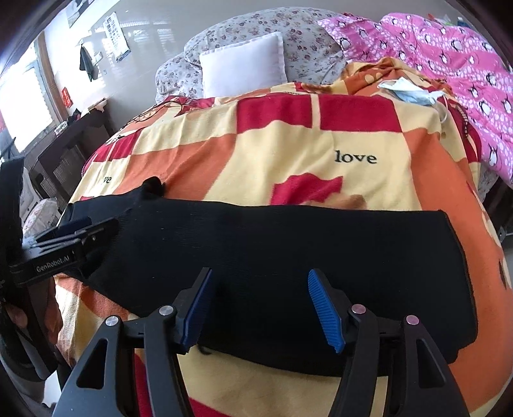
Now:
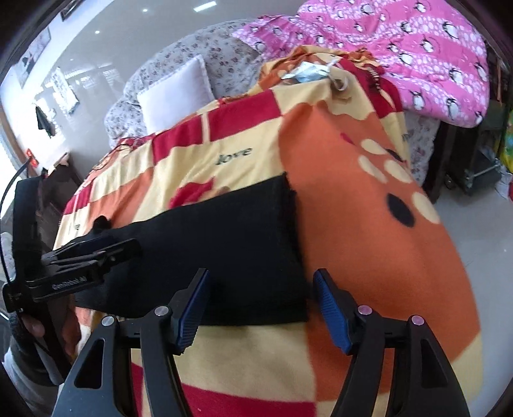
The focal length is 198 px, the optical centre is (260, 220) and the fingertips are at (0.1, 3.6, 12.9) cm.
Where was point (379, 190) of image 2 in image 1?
[494, 253]
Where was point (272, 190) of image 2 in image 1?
[443, 230]
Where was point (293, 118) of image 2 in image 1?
[419, 142]
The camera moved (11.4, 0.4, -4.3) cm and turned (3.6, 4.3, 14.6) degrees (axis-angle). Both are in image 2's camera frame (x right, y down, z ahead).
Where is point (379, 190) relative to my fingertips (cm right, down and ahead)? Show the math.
Match in image 1: (494, 253)
Lens distortion: too large to triangulate
Depth by eye ≈ 13.3 cm
Right of the camera ≈ 9.3 cm
Down from the camera ≈ -2.4 cm
From the fingertips = (right, down, depth) − fingertips = (9.3, -2.4, 13.3) − (0.1, 3.6, 12.9) = (9.2, -6.0, 0.4) cm
If I closed now, would that point be between the fingertips? no
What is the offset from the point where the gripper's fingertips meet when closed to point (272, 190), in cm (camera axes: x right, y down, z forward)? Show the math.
Match in image 1: (443, 230)
Lens distortion: too large to triangulate
Depth by eye ≈ 15.4 cm
Right of the camera = (x − centre x) × depth ÷ focal length = (272 − 260) × 15.4 ÷ 198 = 0.9 cm
Down from the camera = (y − centre y) × depth ÷ focal length = (190 − 220) × 15.4 ÷ 198 = -2.3 cm
From the fingertips = (right, down, depth) − fingertips = (0.9, -2.3, 15.4) − (0.1, 3.6, 12.9) = (0.8, -5.9, 2.5) cm
If I closed now, would that point be between the fingertips? no
